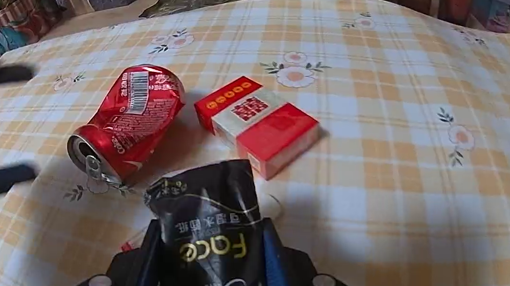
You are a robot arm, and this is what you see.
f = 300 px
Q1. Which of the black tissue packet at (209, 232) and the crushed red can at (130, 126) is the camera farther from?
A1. The crushed red can

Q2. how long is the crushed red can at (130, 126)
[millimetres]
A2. 107 millimetres

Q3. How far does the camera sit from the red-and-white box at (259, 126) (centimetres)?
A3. 21.3 centimetres

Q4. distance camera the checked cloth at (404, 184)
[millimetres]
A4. 182 millimetres

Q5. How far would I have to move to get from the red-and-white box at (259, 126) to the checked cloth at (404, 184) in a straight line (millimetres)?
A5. 117 millimetres

